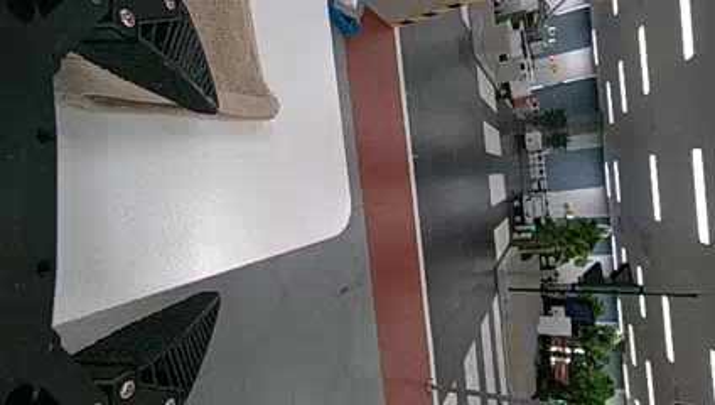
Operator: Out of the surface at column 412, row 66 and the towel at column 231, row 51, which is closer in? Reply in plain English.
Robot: That would be the towel at column 231, row 51.
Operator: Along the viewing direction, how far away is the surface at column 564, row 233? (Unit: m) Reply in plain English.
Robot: The camera is 8.11 meters from the surface at column 564, row 233.
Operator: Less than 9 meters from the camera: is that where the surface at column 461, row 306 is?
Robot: Yes
